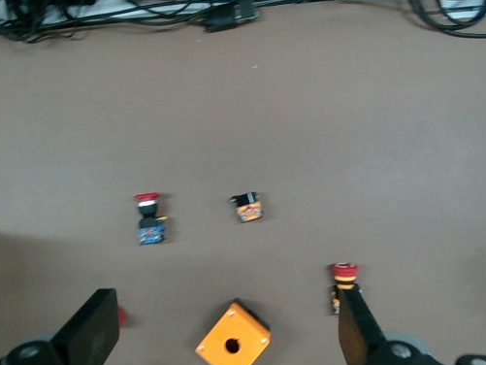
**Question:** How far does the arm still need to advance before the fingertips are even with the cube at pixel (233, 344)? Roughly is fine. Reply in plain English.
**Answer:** In the gripper's forward direction, the gap from the tips to the cube at pixel (233, 344) measures 35 centimetres.

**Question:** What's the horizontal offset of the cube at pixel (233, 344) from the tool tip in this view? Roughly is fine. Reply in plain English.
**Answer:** The TCP must translate sideways to align with the cube at pixel (233, 344), by 3 centimetres to the left.

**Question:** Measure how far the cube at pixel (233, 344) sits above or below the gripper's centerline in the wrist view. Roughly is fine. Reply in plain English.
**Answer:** Measured in the wrist cam image, the cube at pixel (233, 344)'s vertical distance from the end effector's aim line is 21 centimetres down.

